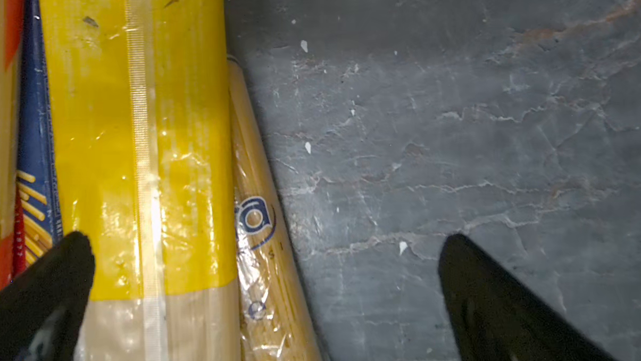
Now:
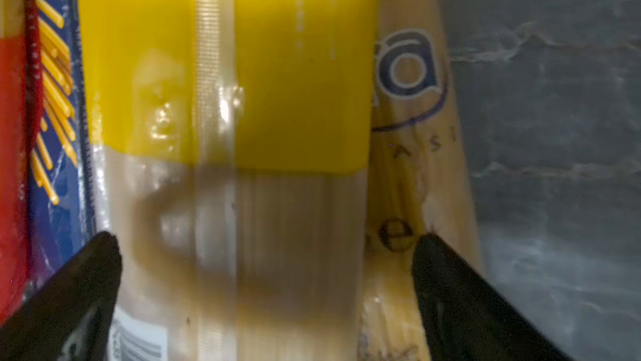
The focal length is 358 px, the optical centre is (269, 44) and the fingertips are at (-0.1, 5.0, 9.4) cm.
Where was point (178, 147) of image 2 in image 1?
[131, 290]
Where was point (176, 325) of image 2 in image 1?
out of view
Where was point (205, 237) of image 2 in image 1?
[151, 342]
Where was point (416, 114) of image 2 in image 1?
[260, 241]
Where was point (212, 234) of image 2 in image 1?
[153, 338]
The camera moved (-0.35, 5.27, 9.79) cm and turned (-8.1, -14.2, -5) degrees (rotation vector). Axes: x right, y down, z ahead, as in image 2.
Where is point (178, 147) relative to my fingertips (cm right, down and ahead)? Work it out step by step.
Same point in image 1: (131, 290)
Lens distortion: small, but non-square pixels can throw off triangulation
Estimated depth ≈ 9.1 cm
Right of the camera = (x − centre x) × depth ÷ focal length = (178 − 269) × 9.1 ÷ 358 = -2.3 cm
Down from the camera = (y − centre y) × depth ÷ focal length = (147 − 44) × 9.1 ÷ 358 = 2.6 cm
Offset = (right, down, depth) − fingertips = (-2.3, 2.6, 9.1) − (-0.1, 5.0, 9.4) = (-2.2, -2.4, -0.3) cm
If I closed now, would that point be between the fingertips? no
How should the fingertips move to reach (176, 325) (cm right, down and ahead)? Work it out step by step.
Same point in image 1: out of view, so can't triangulate
Estimated depth ≈ 9.9 cm
Right of the camera ≈ -2.5 cm
Down from the camera ≈ 7.3 cm
Offset = (right, down, depth) − fingertips = (-2.5, 7.3, 9.9) − (-0.1, 5.0, 9.4) = (-2.4, 2.3, 0.5) cm
If I closed now, would that point be between the fingertips? no
